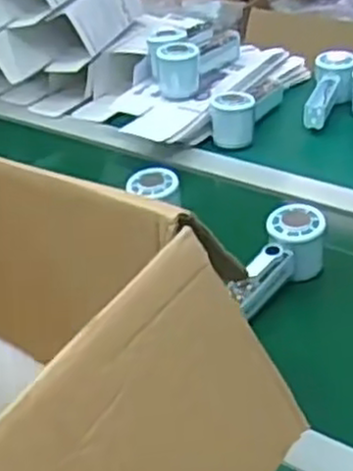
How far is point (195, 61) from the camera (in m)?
1.002
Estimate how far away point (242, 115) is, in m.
0.982
